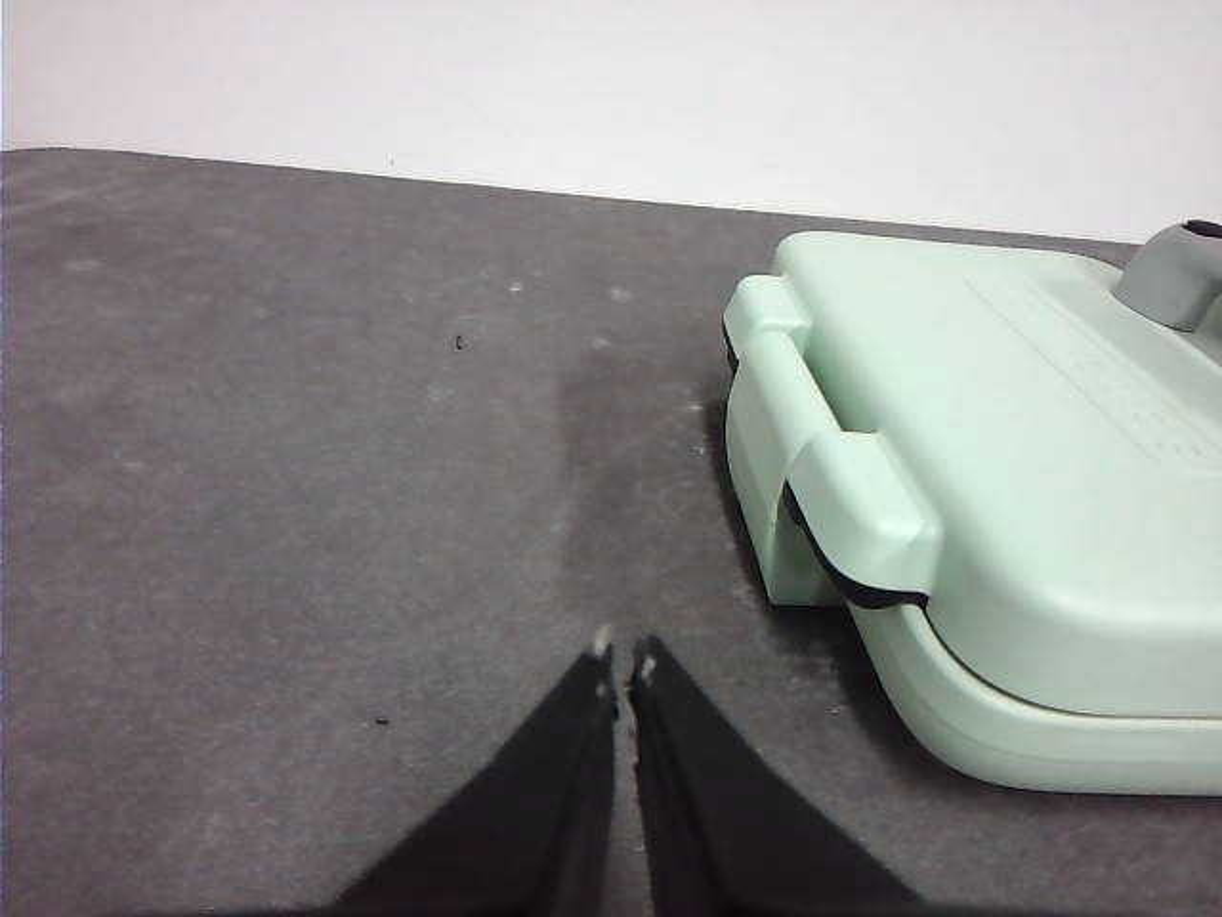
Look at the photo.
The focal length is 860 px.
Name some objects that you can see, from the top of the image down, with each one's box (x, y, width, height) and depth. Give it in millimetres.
- gray plastic object: [1115, 220, 107, 111], 328 mm
- light green plastic case: [724, 233, 498, 562], 238 mm

